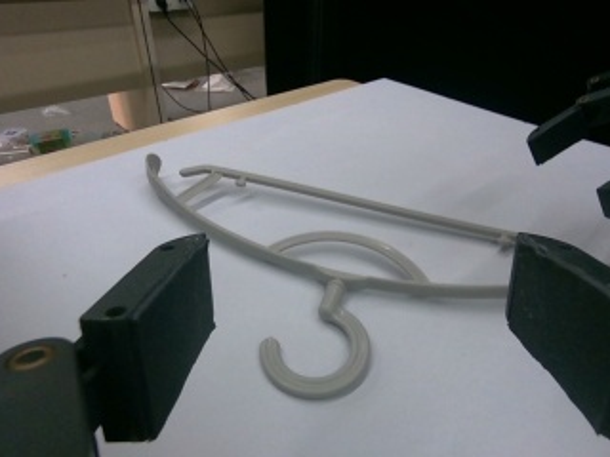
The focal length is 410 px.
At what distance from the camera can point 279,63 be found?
56.43 inches

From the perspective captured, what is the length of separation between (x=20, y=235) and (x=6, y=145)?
1.89m

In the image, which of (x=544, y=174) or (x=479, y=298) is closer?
(x=479, y=298)

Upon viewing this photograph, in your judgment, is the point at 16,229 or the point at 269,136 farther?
the point at 269,136

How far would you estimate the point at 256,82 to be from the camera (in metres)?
2.00

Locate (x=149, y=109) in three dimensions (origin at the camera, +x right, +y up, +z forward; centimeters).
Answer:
(-60.8, 46.9, 164.8)

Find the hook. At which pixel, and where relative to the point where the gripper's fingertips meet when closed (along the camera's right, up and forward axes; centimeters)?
[359, 353], offset (1.5, -6.6, 12.8)

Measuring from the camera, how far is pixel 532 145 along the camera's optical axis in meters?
0.28

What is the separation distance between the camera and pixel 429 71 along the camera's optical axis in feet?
3.68

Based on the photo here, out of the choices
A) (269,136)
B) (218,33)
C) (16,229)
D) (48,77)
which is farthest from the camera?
(218,33)

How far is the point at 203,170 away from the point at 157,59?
1.40 m

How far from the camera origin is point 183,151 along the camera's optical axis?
1.484ft

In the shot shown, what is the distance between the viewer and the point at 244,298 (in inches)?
10.95

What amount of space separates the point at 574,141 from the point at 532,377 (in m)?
0.16

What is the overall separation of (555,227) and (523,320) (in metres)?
0.30

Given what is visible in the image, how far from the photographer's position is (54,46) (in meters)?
1.38

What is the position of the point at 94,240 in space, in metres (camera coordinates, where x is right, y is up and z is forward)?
(-0.162, -0.009, 0.326)

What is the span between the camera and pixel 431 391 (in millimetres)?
223
